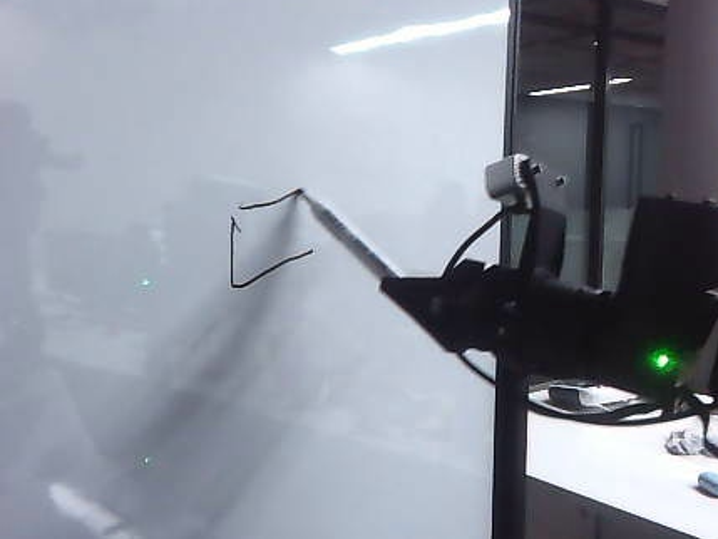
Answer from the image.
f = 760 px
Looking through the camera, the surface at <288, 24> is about 57.3 centimeters away.
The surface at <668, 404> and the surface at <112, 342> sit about 33.9 centimeters from each other.
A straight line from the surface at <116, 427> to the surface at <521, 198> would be 29.9 centimeters long.
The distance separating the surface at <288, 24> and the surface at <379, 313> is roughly 24.5 centimeters.
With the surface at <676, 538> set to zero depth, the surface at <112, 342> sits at -63.4 centimeters.
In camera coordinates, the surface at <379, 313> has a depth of 65.7 centimeters.
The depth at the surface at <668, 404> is 41.4 centimeters.
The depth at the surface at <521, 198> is 45.9 centimeters.
